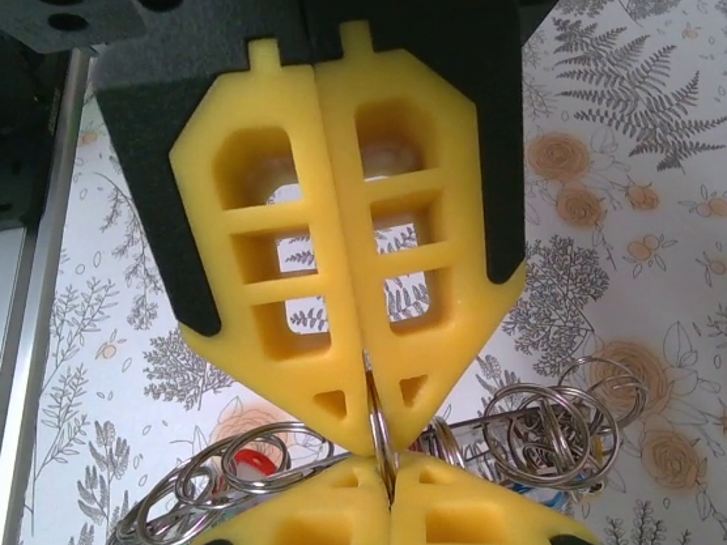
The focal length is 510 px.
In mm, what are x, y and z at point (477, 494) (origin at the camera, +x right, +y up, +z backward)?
(16, -32, -72)

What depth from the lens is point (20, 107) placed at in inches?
14.13

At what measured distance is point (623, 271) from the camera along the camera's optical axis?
282 millimetres

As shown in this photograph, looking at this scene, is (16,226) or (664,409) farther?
(16,226)

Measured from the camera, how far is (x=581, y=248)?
291mm

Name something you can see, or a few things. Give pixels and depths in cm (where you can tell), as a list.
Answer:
- keyring (379, 429)
- rail (0, 311): 30.7 cm

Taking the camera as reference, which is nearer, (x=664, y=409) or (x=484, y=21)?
(x=484, y=21)

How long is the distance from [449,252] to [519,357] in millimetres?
206

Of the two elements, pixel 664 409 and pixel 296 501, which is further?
pixel 664 409

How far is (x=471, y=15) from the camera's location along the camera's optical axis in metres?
0.064

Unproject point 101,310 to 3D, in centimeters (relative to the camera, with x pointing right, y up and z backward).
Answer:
(-15.3, -2.2, -30.1)

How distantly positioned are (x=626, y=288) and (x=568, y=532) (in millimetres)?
248

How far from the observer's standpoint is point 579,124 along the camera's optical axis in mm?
336

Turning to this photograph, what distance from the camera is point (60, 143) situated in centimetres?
37.2

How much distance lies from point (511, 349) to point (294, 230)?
0.217m

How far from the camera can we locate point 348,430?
8.4cm

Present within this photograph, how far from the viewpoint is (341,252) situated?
73 mm

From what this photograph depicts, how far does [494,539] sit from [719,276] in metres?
0.275
